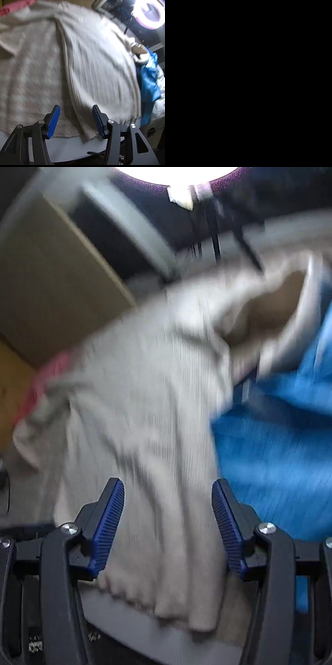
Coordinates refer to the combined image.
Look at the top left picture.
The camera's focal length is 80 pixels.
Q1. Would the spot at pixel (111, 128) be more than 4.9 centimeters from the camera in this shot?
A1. Yes

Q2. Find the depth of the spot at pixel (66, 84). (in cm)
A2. That's 17.1 centimeters.

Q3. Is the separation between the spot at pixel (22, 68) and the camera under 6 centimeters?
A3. No

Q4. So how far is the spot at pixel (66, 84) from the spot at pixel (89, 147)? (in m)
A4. Close to 0.175 meters.

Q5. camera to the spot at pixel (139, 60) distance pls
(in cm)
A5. About 33.0 centimeters.

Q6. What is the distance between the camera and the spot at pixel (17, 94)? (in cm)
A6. Somewhere near 12.2 centimeters.

